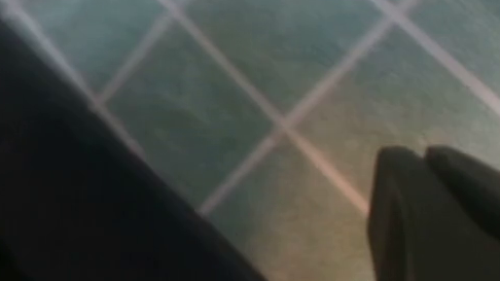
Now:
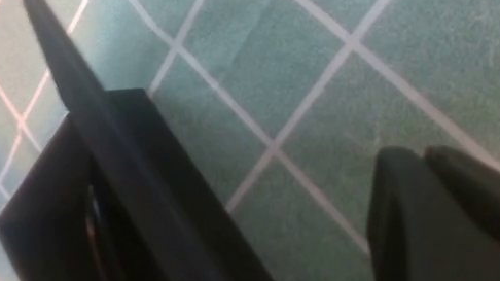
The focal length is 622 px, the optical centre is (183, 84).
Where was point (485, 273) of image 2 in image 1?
on the gripper
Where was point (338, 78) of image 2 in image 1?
[159, 41]
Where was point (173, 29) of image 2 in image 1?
out of view
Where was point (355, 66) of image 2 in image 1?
[173, 30]
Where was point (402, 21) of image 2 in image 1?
out of view
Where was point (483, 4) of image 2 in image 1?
out of view
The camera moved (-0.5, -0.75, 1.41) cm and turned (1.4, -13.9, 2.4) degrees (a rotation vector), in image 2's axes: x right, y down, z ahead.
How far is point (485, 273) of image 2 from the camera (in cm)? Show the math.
In image 1: it moves with the camera, so can't triangulate
Depth by eye: about 7.5 cm
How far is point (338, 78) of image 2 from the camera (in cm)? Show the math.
In image 1: (159, 41)
Lens distortion: small
Corrected for the turn = (159, 41) rotated by (-1.4, 13.9, -2.4) degrees = (310, 53)
Parallax in x = 310 - 338 = -28 px
Pixels from centre = 310 - 183 = 127 px
Depth = (focal length * move right - pixels from centre * move ahead) / parallax = (622 * (-0.5) - 127 * 1.41) / (-28) = (-311 - 179.07) / (-28) = -490.07 / (-28) = 17.5 cm
